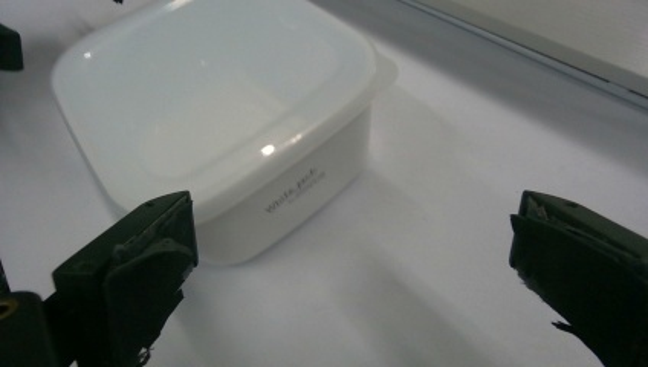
Between the point at x=476, y=331 and the point at x=382, y=253, the greater distance from the camera belongs to the point at x=382, y=253.
Relative to the camera, the point at x=330, y=306 sits at a depth of 144 millimetres.
Measured from the camera, the farther of the point at x=434, y=321 and the point at x=604, y=138 is the point at x=604, y=138.
The estimated depth of the point at x=557, y=332 from the camera is 130 millimetres.
